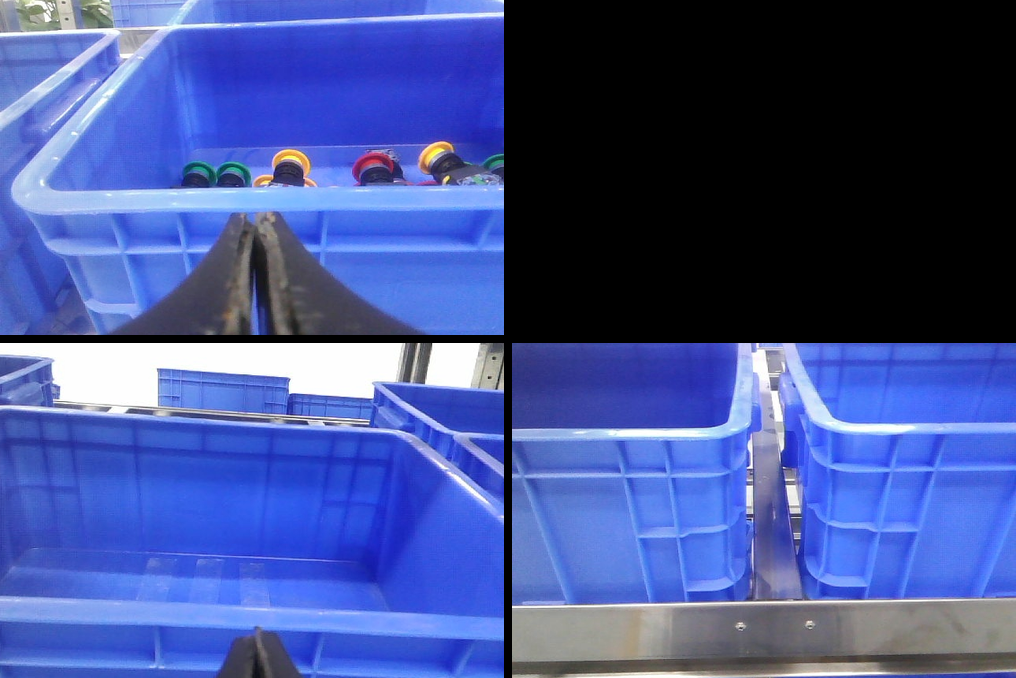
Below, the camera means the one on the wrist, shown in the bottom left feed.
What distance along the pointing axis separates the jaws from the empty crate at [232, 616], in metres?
Close to 0.060 m.
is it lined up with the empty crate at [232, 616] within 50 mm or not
yes
